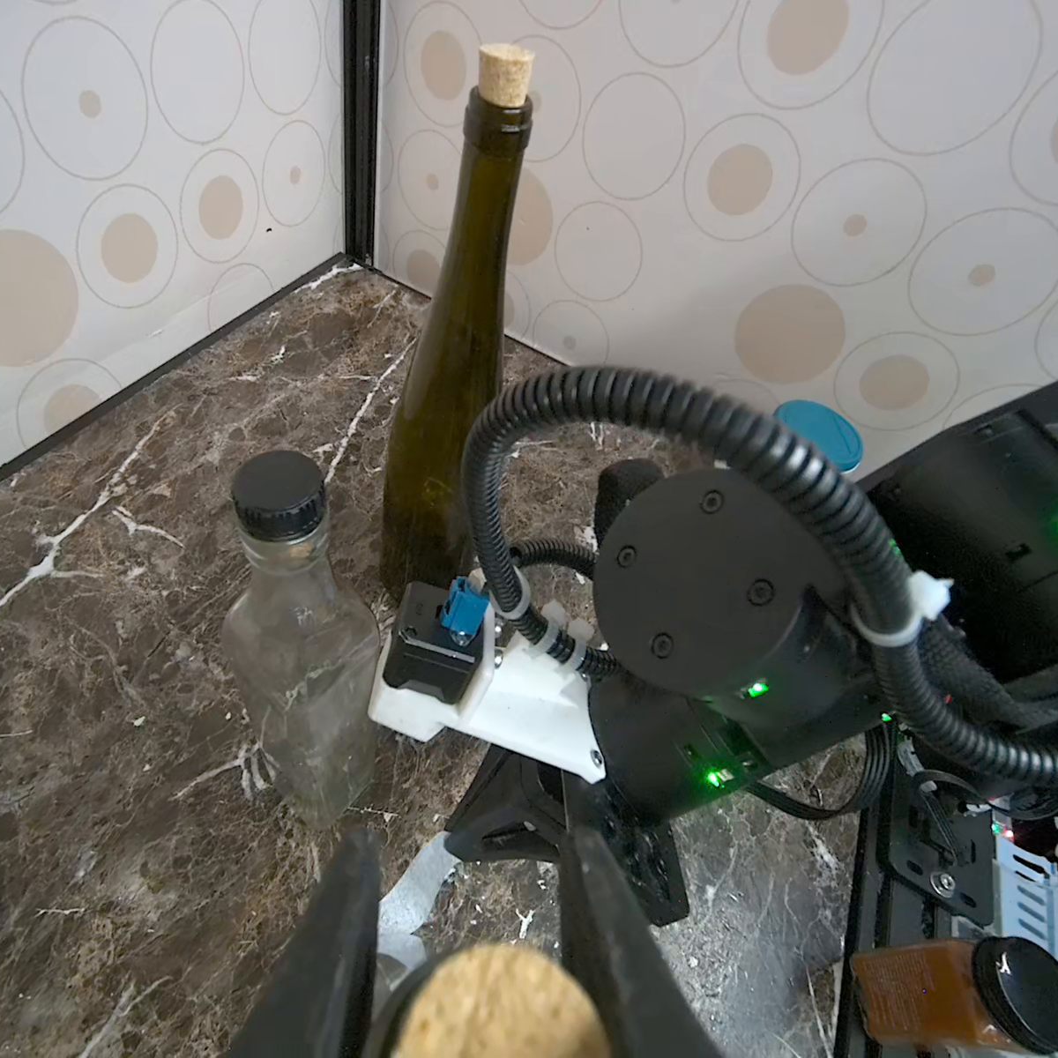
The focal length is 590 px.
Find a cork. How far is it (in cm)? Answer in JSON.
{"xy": [500, 1003], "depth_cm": 6.3}
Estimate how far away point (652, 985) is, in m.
0.061
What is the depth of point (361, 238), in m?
0.800
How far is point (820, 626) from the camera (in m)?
0.141
